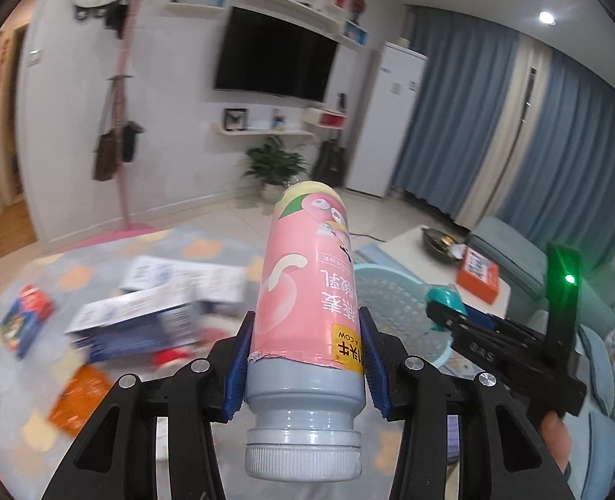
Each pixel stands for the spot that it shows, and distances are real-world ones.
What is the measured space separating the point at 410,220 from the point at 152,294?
2.584 metres

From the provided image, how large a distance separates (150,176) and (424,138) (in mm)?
2623

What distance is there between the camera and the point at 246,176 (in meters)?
1.974

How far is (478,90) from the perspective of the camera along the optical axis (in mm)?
1755

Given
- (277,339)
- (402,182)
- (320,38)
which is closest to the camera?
(277,339)

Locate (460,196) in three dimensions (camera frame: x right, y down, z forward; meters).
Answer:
(1.602, -0.568, 2.289)

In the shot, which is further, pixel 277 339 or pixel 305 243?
pixel 305 243

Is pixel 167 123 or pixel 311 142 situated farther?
pixel 311 142

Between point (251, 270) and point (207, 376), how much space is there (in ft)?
0.833

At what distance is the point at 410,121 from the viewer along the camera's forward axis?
234.3cm

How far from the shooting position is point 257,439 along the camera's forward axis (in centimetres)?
6.6

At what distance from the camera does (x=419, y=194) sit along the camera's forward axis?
8.657 ft

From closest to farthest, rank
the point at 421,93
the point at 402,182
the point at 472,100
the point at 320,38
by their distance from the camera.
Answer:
the point at 320,38 → the point at 472,100 → the point at 421,93 → the point at 402,182

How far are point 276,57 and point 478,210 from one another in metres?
2.320

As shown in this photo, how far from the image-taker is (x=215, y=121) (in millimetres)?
1526

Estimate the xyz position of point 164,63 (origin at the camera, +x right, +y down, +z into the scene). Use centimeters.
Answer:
(-85.0, -111.3, 102.3)

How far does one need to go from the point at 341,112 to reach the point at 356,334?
259.5 cm

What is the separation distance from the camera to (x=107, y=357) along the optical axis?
0.153m

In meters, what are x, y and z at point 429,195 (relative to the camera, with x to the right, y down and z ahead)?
(1.351, -0.613, 2.558)

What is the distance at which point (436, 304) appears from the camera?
21.1cm

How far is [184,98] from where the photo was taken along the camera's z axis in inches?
49.93

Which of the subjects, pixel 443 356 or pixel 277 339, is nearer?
pixel 277 339

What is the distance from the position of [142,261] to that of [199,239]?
11.1 centimetres
